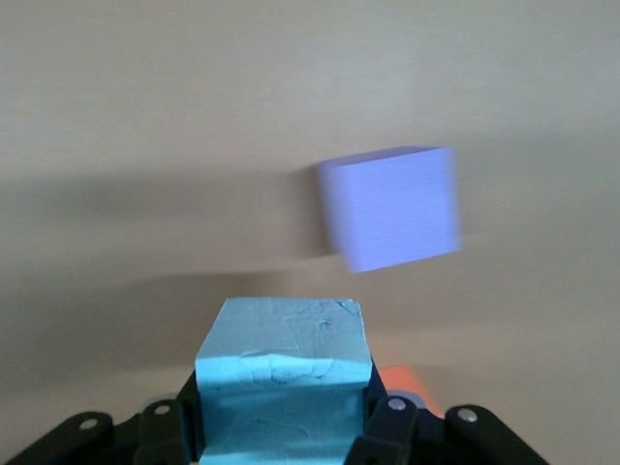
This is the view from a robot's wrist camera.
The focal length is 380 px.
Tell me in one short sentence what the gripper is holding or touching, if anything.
The gripper is holding a light blue block.
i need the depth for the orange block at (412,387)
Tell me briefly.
About 0.301 metres from the camera.
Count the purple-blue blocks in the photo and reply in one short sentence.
There is one purple-blue block.
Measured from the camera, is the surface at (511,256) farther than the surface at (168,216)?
Yes.
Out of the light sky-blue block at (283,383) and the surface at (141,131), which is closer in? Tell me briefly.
It looks like the light sky-blue block at (283,383) is nearer.
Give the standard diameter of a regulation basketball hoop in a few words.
18 inches (about 46 cm)
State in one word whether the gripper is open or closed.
Closed
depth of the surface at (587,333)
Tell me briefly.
Depth: 0.316 metres.
